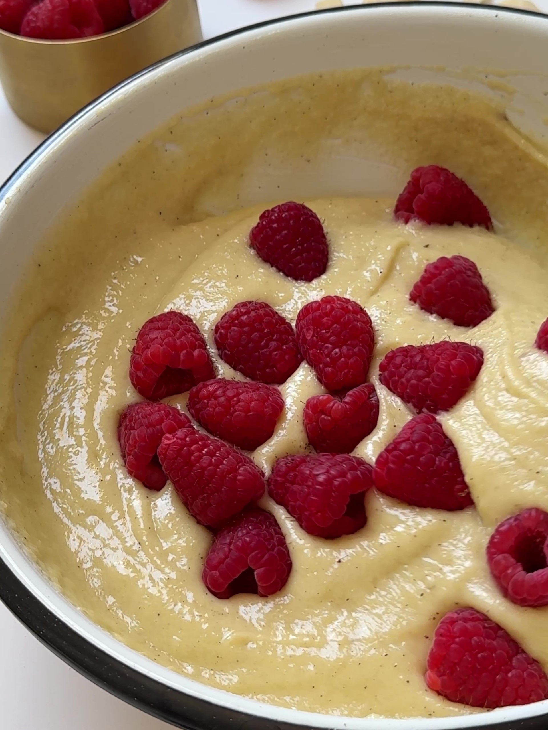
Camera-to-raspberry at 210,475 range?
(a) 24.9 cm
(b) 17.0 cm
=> (a)
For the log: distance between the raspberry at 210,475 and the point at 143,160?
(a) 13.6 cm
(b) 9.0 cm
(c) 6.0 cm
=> (b)
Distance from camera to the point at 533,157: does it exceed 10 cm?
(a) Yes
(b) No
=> (a)
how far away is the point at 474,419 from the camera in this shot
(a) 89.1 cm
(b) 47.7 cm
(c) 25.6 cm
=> (c)
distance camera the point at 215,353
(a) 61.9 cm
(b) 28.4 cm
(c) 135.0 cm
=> (b)
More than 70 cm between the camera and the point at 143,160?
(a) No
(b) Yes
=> (a)
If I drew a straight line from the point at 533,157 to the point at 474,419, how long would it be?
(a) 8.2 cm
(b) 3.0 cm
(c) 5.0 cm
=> (a)
